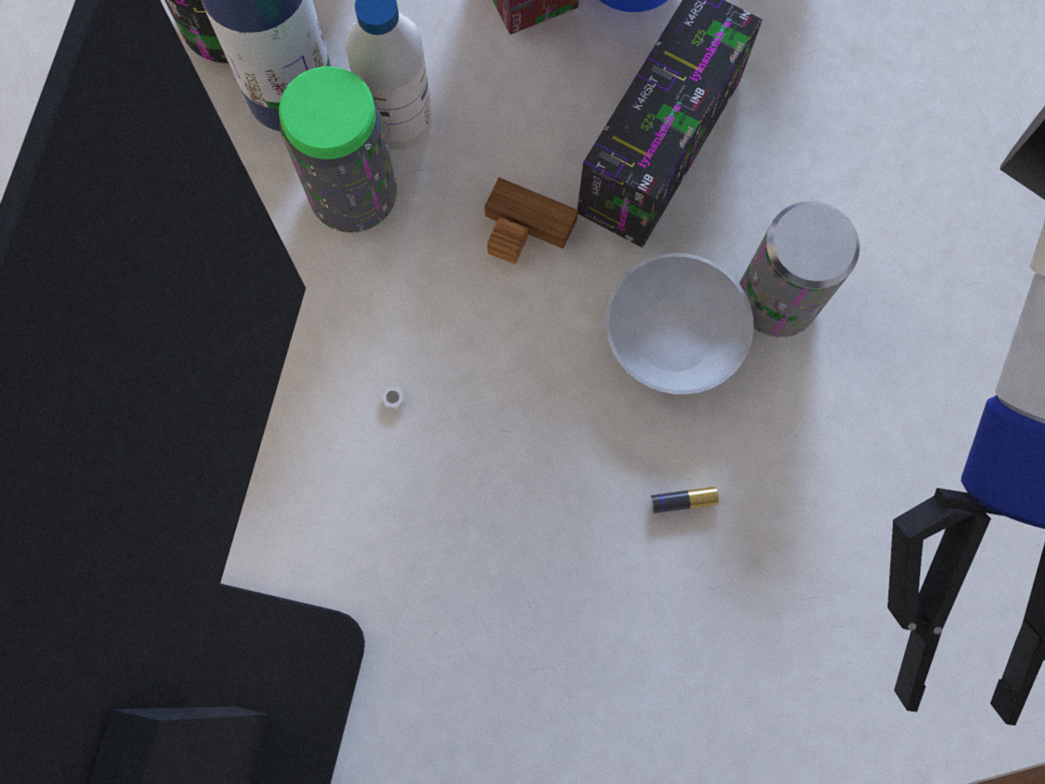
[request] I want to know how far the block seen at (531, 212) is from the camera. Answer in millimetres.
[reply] 933mm
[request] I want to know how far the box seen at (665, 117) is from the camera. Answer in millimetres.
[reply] 872mm
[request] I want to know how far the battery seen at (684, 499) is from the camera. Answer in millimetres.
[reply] 881mm
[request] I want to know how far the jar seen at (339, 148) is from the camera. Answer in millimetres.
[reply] 811mm
